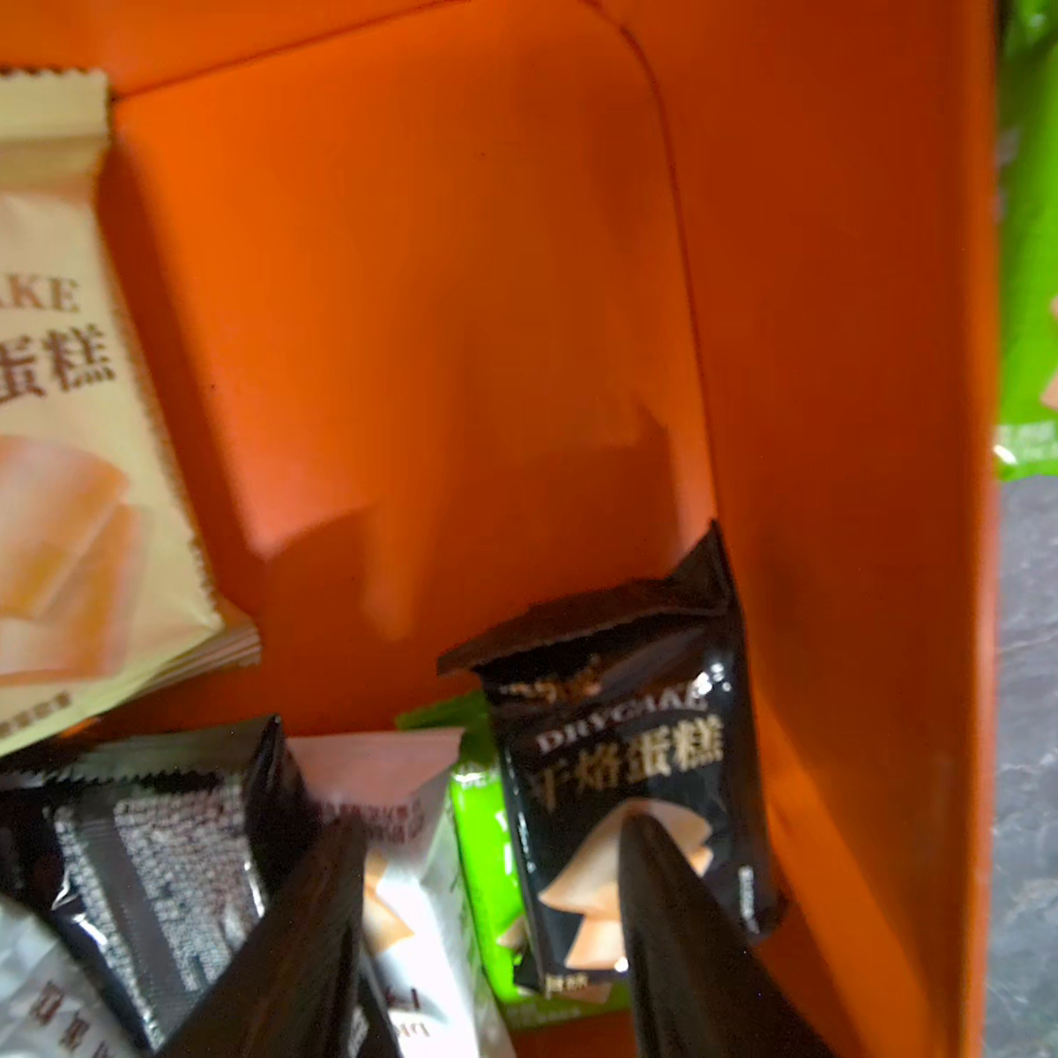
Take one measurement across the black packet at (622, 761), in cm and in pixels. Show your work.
Real size: about 4.0 cm
Opposite edges: (505, 792), (753, 728)
Size in pixels = sqrt((753 - 505)^2 + (792 - 728)^2) = 256 px
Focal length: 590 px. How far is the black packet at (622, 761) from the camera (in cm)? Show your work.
Depth = focal length * real size / size in pixels = 590 * 4.0 / 256 = 9.2 cm
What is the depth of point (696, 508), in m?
0.110
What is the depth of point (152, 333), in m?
0.093
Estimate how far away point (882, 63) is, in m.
0.046
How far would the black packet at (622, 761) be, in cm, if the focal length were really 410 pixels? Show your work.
Depth = focal length * real size / size in pixels = 410 * 4.0 / 256 = 6.4 cm
